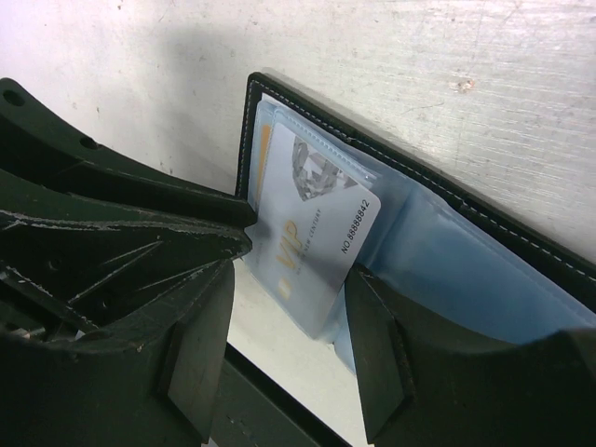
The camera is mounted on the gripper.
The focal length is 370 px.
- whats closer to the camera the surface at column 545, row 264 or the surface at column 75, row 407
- The surface at column 75, row 407, I think.
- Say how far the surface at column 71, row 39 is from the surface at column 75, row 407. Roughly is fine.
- About 32 cm, straight-line.
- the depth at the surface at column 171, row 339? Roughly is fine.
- Around 7 cm.
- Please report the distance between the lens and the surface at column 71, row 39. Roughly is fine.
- About 28 cm from the camera.
